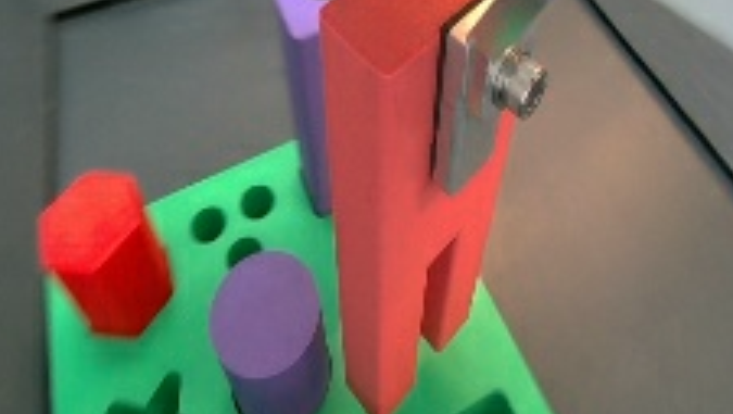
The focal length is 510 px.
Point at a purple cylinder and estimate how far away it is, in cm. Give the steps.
Pixel: (265, 321)
Edges: (218, 354), (324, 333)
Span in pixels = √((324 - 218)² + (354 - 333)²) = 108 px
True span ≈ 4.6 cm
Depth = focal length · true span / span in pixels = 510 · 4.6 / 108 = 21.7 cm
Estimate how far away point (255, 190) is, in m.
0.333
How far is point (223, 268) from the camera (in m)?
0.300
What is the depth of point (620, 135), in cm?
41.8
